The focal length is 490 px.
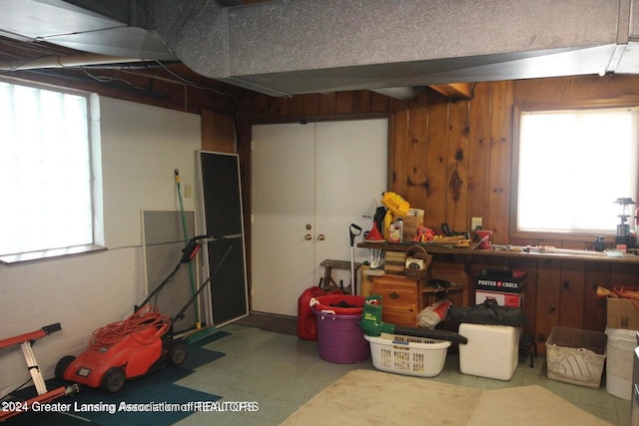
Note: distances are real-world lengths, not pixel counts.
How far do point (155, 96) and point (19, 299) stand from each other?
1972 mm

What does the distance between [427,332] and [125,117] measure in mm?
2929

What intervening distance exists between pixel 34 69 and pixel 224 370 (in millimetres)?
2488

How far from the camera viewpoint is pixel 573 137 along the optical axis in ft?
12.4

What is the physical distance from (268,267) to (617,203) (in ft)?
10.6

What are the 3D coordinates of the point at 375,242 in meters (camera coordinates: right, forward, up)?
(0.47, 4.07, -0.25)

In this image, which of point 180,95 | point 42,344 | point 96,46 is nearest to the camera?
point 96,46

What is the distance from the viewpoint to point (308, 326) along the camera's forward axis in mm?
4363

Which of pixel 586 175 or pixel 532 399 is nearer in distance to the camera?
pixel 532 399

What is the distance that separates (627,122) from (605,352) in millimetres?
1701

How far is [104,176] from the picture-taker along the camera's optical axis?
380cm

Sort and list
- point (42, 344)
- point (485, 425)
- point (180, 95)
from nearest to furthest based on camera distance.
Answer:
1. point (485, 425)
2. point (42, 344)
3. point (180, 95)

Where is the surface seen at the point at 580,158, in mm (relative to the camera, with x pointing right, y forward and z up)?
(2010, 3750, 423)

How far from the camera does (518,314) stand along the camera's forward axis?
136 inches

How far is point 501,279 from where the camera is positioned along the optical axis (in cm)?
374

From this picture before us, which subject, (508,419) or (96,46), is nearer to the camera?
(96,46)

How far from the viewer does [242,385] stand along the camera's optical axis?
3.41 meters

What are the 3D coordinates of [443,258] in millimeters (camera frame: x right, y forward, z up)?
(1074, 4207, -397)

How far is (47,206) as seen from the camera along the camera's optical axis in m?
3.51

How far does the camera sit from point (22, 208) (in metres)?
3.34

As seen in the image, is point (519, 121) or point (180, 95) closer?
point (519, 121)

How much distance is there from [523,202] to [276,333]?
8.14 feet

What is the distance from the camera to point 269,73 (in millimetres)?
2041
